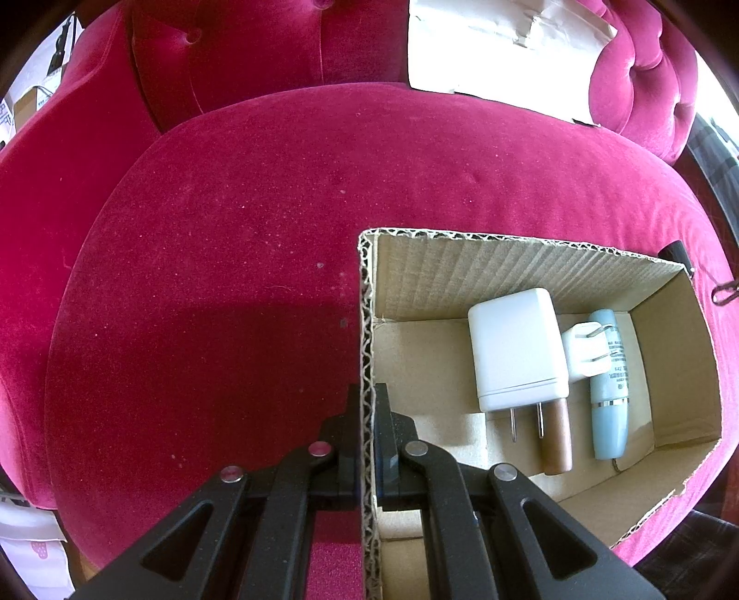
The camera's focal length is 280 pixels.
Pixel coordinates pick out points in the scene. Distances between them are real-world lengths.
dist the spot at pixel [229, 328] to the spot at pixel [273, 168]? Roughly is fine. Roughly 5 inches.
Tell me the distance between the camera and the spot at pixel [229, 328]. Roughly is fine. The depth is 6 inches.
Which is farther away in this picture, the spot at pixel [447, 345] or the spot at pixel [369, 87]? I think the spot at pixel [369, 87].
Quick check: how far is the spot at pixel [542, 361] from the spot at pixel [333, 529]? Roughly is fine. I'd say 5 inches.
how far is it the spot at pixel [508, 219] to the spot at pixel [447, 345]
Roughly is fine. Somewhere around 4 inches.
